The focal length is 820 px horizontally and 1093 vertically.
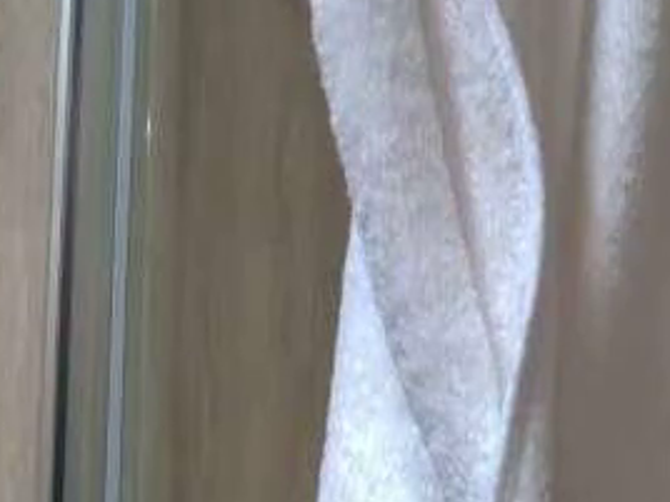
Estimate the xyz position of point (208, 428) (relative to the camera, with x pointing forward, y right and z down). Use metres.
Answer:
(1.006, -0.149, 0.161)

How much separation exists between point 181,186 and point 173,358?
159 millimetres

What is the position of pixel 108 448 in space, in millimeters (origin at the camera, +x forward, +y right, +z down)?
(577, -152, 101)

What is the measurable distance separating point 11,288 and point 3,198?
0.08 m

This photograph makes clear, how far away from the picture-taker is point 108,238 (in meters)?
0.60

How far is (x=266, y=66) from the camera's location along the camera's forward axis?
3.594 feet

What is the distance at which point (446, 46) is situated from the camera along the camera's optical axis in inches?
7.82

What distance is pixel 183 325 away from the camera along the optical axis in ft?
3.31

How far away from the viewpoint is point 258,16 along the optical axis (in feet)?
3.61

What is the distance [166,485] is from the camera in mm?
974

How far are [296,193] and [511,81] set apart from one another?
898mm

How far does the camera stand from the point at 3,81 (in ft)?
3.40

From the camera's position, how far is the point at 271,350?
1046 millimetres
